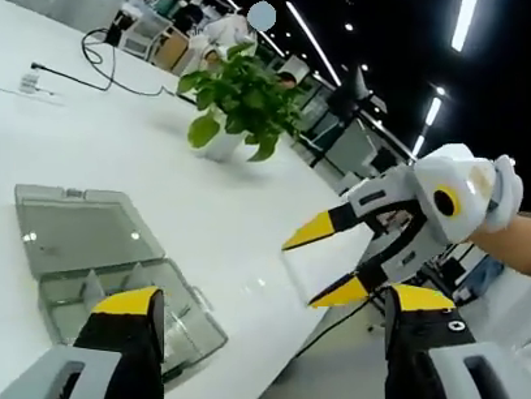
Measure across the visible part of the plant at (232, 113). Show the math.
Real span ≈ 26.9 cm
Endpoints: (189, 138), (279, 86)
Span in the image = √((279 - 189)² + (138 - 86)²) = 104 px
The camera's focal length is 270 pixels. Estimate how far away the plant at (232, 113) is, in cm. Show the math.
Distance from the camera = focal length · real span / span in the image = 270 · 26.9 / 104 = 69.8 cm
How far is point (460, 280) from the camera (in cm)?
260.1
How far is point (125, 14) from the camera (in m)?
2.312
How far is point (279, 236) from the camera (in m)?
0.669
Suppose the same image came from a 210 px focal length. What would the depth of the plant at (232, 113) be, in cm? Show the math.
Distance from the camera = focal length · real span / span in the image = 210 · 26.9 / 104 = 54.3 cm
